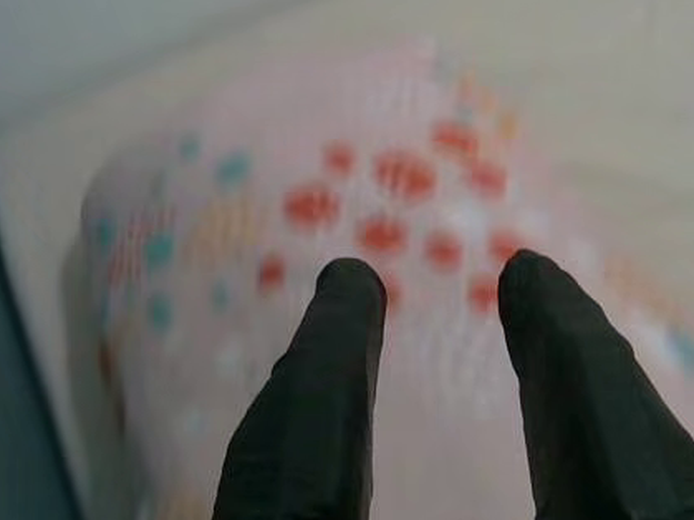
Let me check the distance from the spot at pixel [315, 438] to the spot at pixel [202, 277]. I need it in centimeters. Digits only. 33.3
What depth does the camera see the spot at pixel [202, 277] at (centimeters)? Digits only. 39.2
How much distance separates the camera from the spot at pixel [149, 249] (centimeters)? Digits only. 42.8
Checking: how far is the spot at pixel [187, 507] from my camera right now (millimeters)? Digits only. 323
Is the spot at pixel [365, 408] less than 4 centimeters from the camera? no
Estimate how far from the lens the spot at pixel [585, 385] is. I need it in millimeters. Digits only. 72
